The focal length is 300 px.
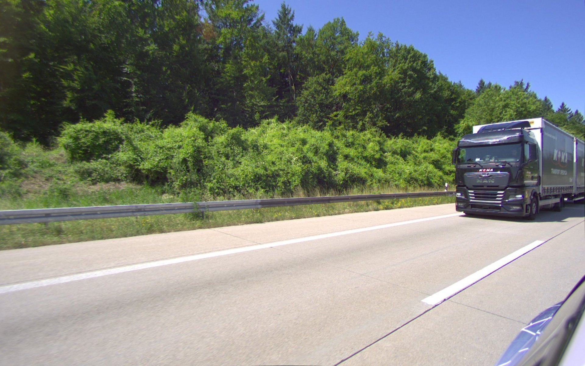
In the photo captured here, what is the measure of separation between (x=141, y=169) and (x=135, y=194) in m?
1.54

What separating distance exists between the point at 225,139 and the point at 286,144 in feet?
12.2

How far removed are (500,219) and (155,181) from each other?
14837 mm

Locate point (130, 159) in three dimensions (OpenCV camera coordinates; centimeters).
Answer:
(-693, -83, 1323)

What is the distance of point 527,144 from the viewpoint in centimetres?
1117

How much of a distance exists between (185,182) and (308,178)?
6.47m

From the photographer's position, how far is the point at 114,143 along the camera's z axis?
15402 mm

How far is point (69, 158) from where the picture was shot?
1448 centimetres

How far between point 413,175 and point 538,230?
15936 millimetres

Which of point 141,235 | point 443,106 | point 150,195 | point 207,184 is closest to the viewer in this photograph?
point 141,235

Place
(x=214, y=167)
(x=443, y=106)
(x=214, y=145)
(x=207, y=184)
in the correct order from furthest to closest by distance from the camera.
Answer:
(x=443, y=106) > (x=214, y=145) > (x=214, y=167) > (x=207, y=184)

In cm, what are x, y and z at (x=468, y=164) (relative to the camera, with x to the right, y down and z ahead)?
(747, -60, 1255)

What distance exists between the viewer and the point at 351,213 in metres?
12.9

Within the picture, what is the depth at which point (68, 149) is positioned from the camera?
14162 millimetres

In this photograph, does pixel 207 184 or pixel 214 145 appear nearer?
pixel 207 184

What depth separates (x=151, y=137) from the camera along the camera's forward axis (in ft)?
51.1

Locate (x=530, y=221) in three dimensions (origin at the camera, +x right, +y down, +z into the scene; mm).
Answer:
(8637, 1456, 10814)

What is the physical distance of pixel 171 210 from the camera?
897 centimetres

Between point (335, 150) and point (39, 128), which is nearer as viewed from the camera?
point (335, 150)

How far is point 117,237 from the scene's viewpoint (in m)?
7.60

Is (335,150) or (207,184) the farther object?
(335,150)

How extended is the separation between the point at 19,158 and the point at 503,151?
2051cm

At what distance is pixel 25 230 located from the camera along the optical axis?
7077mm
